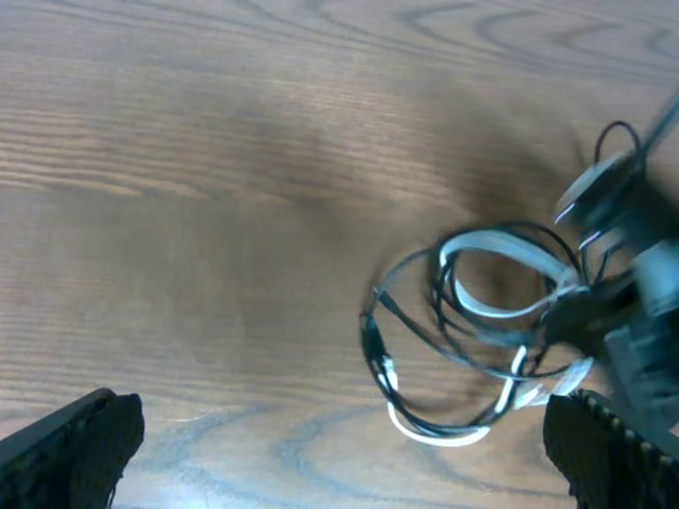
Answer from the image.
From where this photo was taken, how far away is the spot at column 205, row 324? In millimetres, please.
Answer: About 387mm from the camera.
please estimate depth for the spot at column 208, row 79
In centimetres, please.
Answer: The camera is 47cm from the spot at column 208, row 79.
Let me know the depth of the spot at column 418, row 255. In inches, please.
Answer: Approximately 17in.
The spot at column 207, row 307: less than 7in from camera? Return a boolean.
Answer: false
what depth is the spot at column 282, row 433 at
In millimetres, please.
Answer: 368mm or so.
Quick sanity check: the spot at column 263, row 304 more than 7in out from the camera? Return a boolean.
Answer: true
